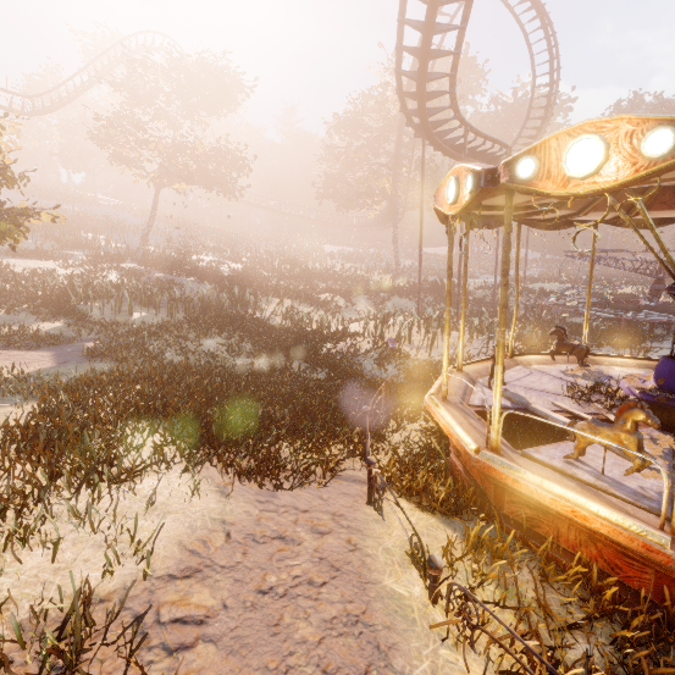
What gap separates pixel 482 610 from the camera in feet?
12.5

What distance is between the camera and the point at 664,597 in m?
4.10

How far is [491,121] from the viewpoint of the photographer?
7455 cm

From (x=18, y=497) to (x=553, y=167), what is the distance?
6855mm

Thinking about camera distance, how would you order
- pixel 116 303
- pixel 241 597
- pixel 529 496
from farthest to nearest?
1. pixel 116 303
2. pixel 529 496
3. pixel 241 597

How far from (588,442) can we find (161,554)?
16.5 feet

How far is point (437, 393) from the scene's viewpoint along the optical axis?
748 cm

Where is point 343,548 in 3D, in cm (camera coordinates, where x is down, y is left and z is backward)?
(239, -6, -459)

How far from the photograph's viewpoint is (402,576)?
14.1 feet

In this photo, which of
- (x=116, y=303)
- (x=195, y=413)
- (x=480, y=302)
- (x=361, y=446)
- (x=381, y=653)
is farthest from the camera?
(x=480, y=302)

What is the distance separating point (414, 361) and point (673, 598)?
10418 mm

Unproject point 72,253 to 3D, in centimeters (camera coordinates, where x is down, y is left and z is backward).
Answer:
(-594, 1853, -2680)

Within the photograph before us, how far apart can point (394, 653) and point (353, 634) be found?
0.36 meters

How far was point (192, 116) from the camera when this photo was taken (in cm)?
2811

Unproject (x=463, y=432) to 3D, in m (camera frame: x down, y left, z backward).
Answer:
(1.35, -1.79, -5.70)

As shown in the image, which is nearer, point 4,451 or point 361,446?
point 4,451

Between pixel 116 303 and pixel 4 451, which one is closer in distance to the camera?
pixel 4 451

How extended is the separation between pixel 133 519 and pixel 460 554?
386 centimetres

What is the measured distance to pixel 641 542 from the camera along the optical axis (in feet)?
12.3

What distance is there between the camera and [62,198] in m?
48.3

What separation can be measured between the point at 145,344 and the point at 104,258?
19670 mm

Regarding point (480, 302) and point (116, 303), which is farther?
point (480, 302)

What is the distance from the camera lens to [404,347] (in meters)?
15.3
